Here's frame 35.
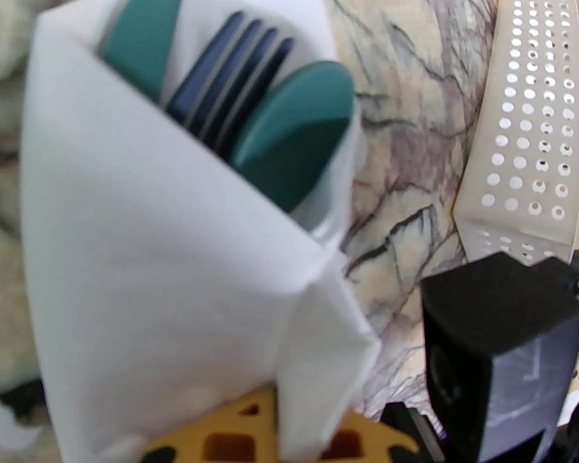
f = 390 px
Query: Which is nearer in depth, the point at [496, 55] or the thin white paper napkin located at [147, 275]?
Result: the thin white paper napkin located at [147, 275]
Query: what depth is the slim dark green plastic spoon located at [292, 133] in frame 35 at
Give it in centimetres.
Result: 7.4 centimetres
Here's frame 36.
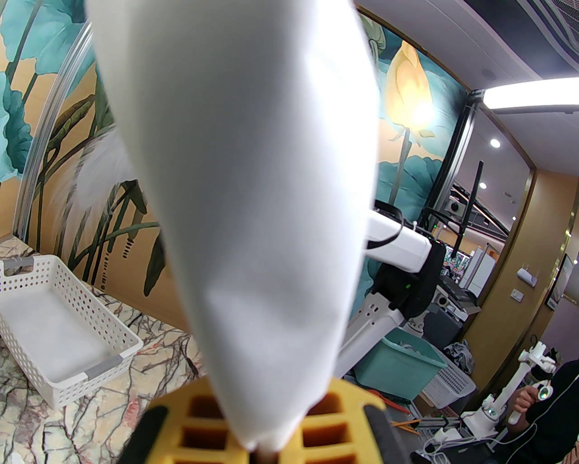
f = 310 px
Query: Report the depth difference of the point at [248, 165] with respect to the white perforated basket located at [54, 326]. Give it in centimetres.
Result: -40.7 centimetres
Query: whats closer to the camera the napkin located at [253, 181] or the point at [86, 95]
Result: the napkin located at [253, 181]
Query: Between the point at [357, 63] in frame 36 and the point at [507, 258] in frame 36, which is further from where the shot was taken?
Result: the point at [507, 258] in frame 36
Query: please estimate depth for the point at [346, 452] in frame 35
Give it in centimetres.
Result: 7.2 centimetres
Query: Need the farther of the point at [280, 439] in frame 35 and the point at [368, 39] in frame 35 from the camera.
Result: the point at [368, 39] in frame 35
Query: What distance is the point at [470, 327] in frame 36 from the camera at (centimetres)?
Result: 284.9 centimetres
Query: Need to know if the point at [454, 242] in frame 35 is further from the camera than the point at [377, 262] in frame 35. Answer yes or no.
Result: yes
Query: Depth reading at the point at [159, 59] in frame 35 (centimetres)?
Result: 5.9 centimetres
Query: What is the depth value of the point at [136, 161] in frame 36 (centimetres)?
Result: 3.8 centimetres
